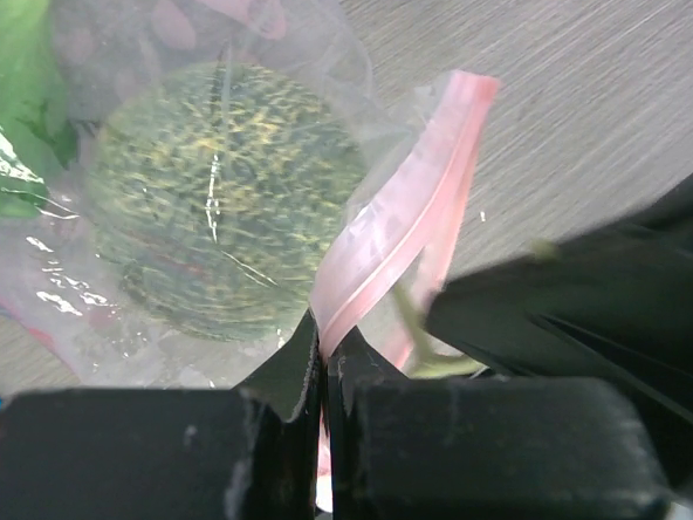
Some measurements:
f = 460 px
[request] farther from camera: the point at (x=69, y=293) or the point at (x=687, y=471)?
[reply] The point at (x=69, y=293).
[request] farther from camera: the point at (x=43, y=138) or the point at (x=664, y=172)?
[reply] The point at (x=664, y=172).
[request] farther from camera: the point at (x=680, y=437) or the point at (x=581, y=465)?
[reply] The point at (x=680, y=437).
[request] Less than 0.5 metres between the lens and the point at (x=47, y=118)? Yes or no?
[reply] Yes.
[request] Q: distance between the point at (x=680, y=437) and the point at (x=47, y=118)?
[reply] About 0.289 metres.
[request] Please give distance of the point at (x=687, y=471) from the point at (x=69, y=293).
[reply] About 0.295 metres.
